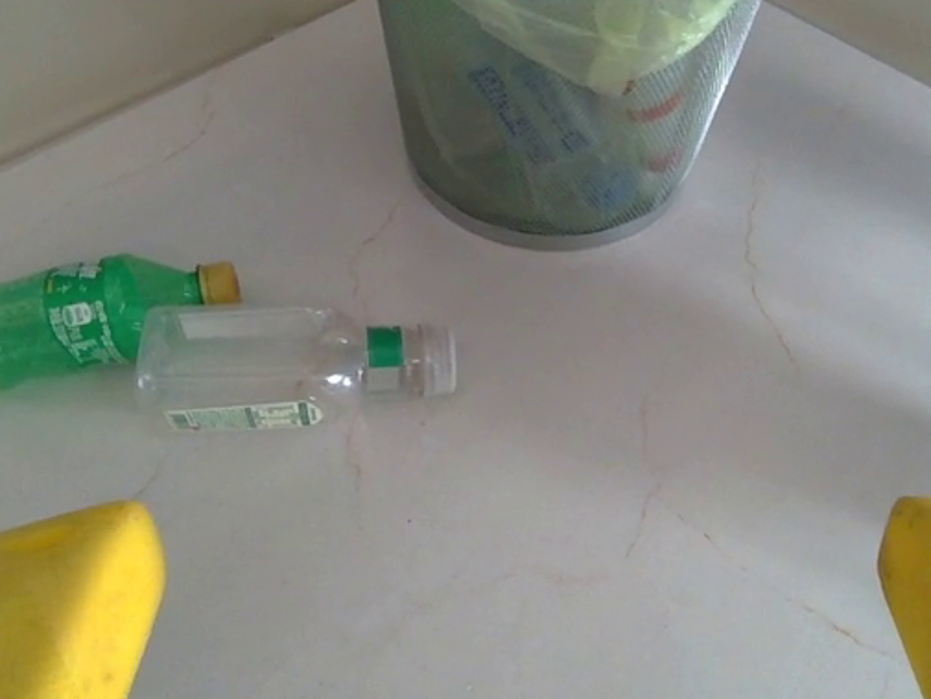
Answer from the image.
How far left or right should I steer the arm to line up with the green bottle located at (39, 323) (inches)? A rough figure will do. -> 10 left
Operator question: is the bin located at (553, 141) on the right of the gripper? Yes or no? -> yes
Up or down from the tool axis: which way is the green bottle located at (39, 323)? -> down
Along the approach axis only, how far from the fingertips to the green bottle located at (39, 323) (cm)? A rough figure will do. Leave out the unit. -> 26
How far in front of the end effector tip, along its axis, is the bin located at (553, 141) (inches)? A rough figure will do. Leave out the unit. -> 13
